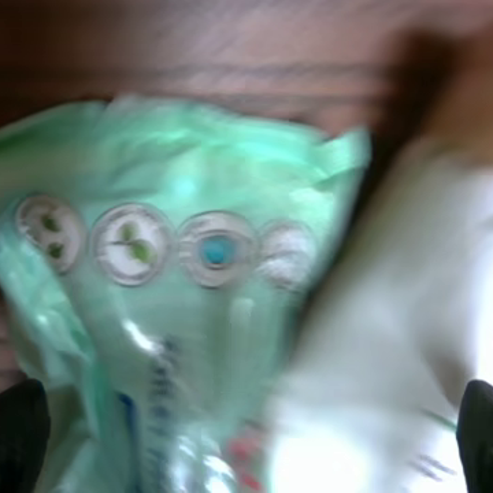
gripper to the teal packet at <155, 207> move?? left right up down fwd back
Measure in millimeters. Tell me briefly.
Estimate: 16mm to the left, 43mm up and 7mm forward.

